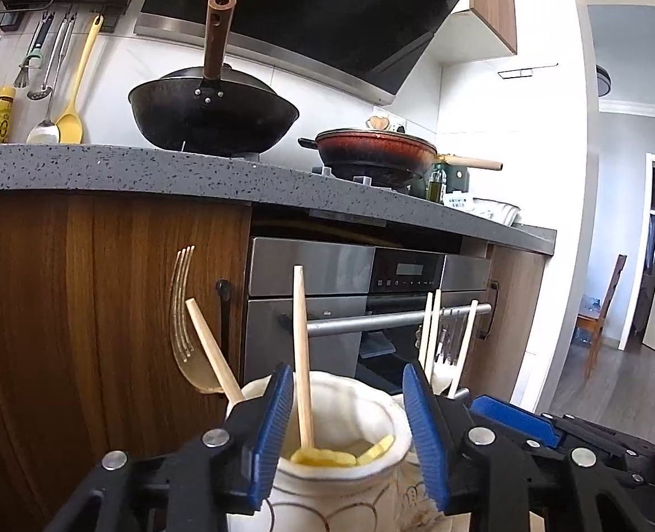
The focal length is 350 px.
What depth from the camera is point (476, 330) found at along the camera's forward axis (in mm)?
784

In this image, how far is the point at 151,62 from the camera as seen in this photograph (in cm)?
72.4

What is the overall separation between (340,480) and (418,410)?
44 mm

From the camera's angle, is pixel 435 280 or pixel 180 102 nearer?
pixel 180 102

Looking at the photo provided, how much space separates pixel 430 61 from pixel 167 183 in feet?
4.75

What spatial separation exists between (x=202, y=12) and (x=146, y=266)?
30.32 inches

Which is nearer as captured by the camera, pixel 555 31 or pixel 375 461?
pixel 375 461

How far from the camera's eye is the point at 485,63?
1178 millimetres

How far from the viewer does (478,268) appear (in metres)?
0.74

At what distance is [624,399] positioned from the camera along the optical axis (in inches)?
58.35

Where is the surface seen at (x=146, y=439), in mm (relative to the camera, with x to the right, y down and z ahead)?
(-237, 216, 359)

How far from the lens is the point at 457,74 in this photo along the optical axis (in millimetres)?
1294

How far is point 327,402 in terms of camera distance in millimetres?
176

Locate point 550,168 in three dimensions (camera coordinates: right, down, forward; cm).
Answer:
(76.9, -35.4, 99.3)

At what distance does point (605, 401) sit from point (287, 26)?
245.1cm

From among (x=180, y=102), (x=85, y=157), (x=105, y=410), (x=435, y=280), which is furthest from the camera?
(x=435, y=280)

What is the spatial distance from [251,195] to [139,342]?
20.8 cm

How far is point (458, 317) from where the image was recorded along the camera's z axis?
0.66 m

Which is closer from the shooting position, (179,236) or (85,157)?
(85,157)

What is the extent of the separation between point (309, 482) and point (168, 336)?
1.023ft

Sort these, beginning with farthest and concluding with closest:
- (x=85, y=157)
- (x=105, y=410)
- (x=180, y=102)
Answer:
(x=180, y=102)
(x=105, y=410)
(x=85, y=157)

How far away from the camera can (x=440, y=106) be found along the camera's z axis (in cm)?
137.7

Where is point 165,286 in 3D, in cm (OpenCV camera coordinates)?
(-18.0, 2.1, 35.4)
